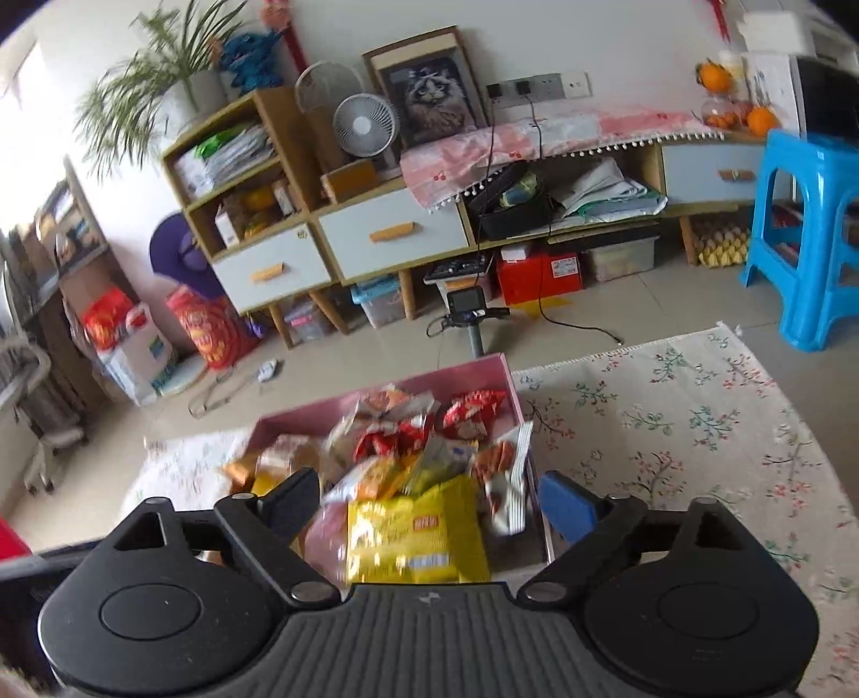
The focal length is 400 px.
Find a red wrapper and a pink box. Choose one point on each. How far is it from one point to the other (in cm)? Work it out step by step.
Red wrapper: pixel (470, 417), depth ≈ 30.5 cm
Pink box: pixel (529, 549), depth ≈ 20.8 cm
Offset in the image plane ≈ 7.2 cm
Depth offset = 30.5 - 20.8 = 9.7 cm
Distance = √(offset in the image plane² + depth offset²) = √(7.2² + 9.7²) = 12.1 cm
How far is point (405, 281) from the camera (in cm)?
111.5
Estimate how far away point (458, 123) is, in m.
1.004
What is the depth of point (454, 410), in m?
0.312
